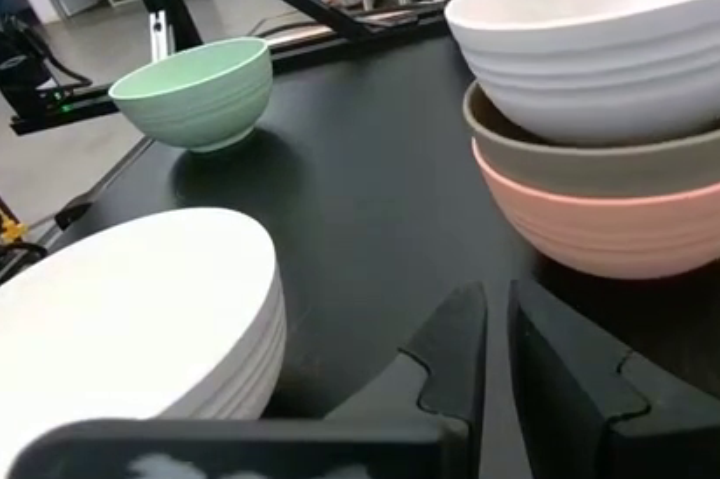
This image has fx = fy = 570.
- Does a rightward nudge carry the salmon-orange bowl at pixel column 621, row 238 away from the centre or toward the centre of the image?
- Away from the centre
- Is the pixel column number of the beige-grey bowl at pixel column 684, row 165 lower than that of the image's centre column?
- No
